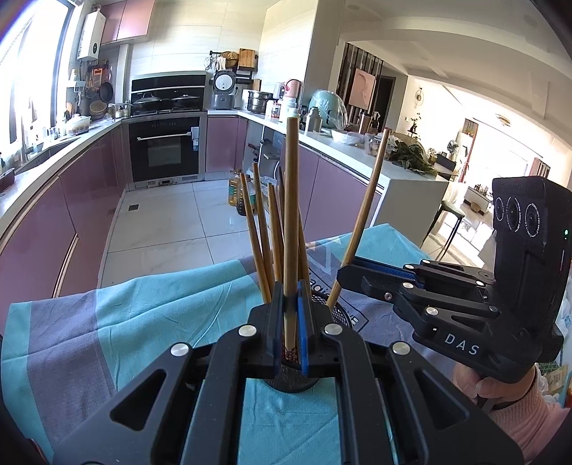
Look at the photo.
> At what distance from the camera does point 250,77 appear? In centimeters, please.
222.1 cm.
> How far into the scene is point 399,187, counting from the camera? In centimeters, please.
Estimated at 74.0 cm.
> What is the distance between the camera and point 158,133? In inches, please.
68.6 in, roughly.
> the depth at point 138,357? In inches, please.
Looks like 7.8 in.
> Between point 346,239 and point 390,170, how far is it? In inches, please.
About 19.4 in.
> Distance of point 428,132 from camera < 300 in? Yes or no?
Yes.
